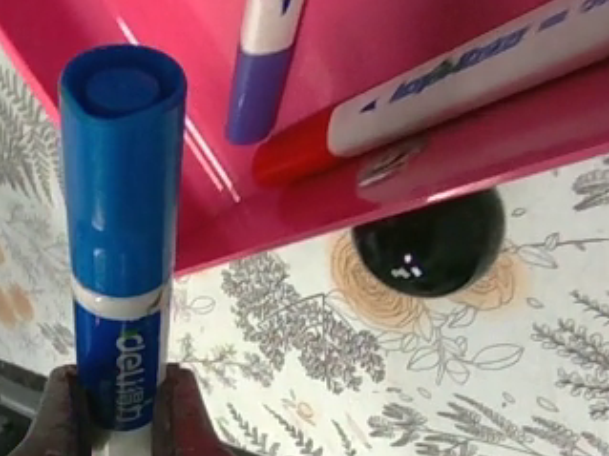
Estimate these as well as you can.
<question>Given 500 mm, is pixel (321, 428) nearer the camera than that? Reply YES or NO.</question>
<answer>YES</answer>
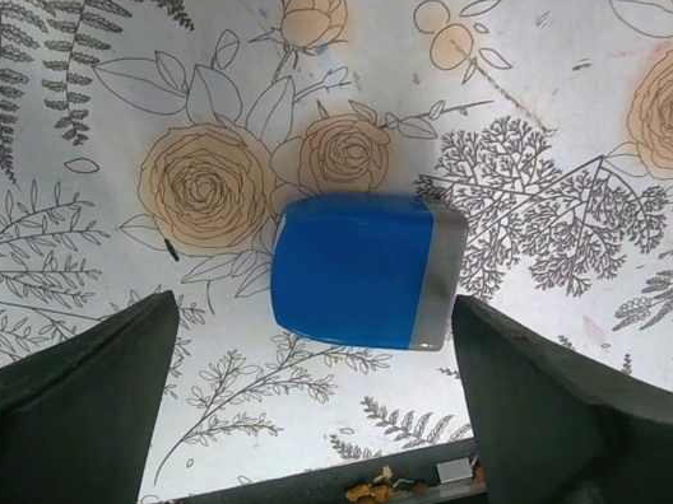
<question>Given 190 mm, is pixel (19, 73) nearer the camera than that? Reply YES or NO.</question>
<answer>YES</answer>
